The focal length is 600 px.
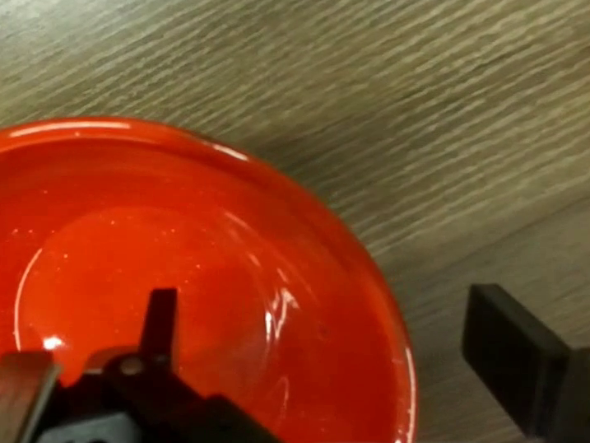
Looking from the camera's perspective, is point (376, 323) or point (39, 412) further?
point (376, 323)

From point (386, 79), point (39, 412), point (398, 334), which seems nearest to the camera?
point (39, 412)

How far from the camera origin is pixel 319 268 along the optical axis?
18.4 cm

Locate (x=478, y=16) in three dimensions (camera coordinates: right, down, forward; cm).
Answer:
(5.3, -6.1, 19.0)

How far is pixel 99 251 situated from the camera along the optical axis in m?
0.203

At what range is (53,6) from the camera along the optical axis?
18.1 centimetres

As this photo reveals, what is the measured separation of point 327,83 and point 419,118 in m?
0.031

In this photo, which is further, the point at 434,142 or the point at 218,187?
the point at 434,142

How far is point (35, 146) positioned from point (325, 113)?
0.090 meters

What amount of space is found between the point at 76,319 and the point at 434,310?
12.7 centimetres

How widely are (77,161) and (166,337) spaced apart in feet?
0.226

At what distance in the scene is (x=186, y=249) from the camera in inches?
8.02

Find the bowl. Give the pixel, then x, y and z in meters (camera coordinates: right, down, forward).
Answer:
(103, 170), at (-0.058, -0.016, 0.179)

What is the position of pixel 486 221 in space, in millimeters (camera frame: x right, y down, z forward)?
(63, 0, 210)

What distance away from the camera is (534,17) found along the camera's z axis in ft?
0.628

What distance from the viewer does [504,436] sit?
9.26 inches

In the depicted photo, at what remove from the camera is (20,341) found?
210 millimetres

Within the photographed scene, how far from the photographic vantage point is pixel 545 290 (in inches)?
8.59
